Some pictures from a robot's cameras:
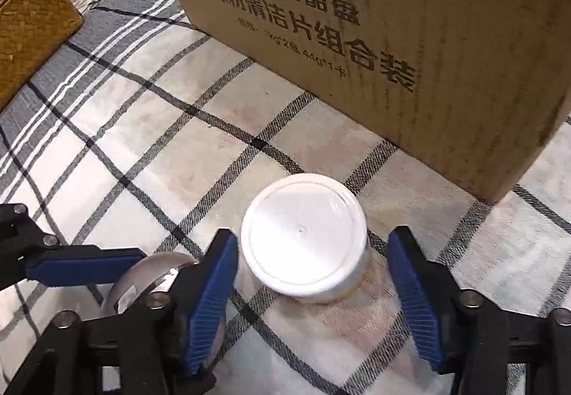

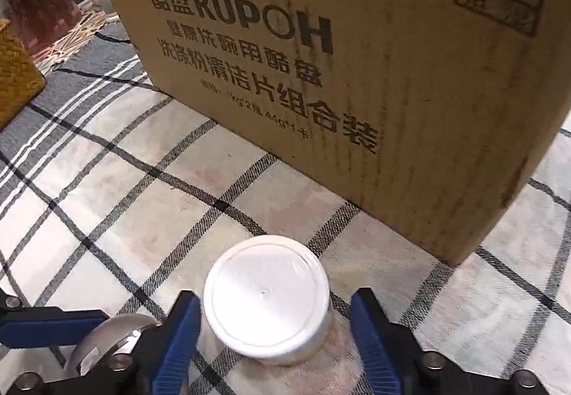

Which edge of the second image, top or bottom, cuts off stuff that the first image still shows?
bottom
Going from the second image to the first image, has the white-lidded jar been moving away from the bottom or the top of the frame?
the bottom
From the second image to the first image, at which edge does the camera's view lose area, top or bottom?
top
